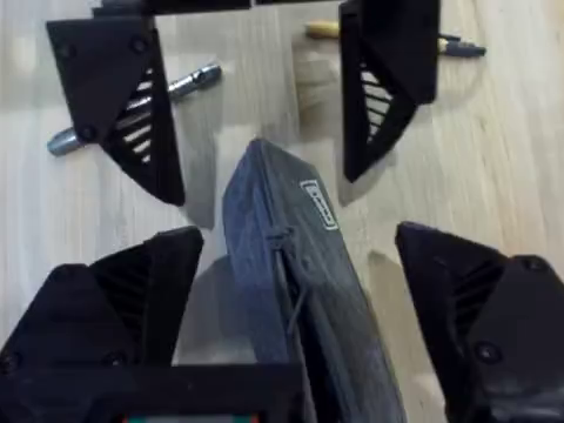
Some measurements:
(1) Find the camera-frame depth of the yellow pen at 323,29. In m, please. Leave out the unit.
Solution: 0.340
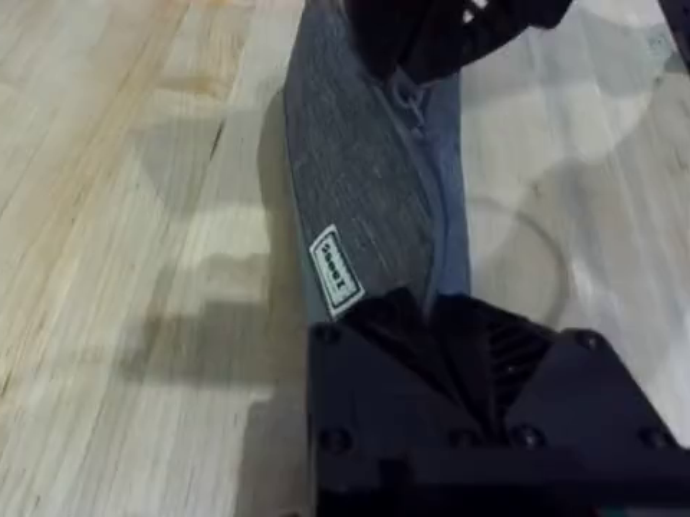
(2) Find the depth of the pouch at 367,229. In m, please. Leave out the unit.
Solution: 0.230
